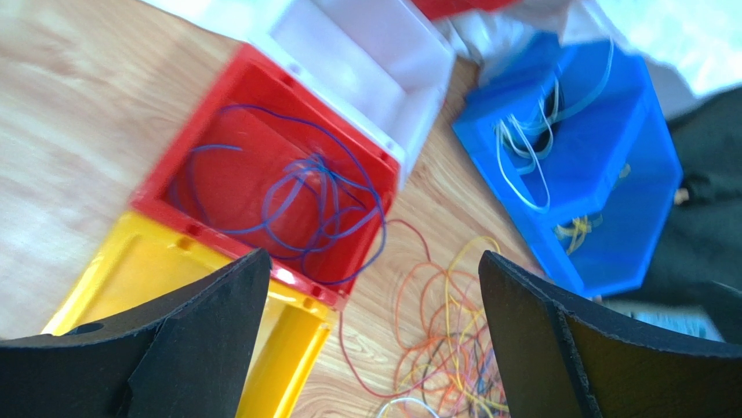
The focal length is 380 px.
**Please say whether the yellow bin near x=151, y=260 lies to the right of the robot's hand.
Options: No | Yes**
No

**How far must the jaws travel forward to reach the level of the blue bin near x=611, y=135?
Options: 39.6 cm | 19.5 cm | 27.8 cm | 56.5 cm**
27.8 cm

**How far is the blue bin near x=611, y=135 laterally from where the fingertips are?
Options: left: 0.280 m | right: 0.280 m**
right: 0.280 m

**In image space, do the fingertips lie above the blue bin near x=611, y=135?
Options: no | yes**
no

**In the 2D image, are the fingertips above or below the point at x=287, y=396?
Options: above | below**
above

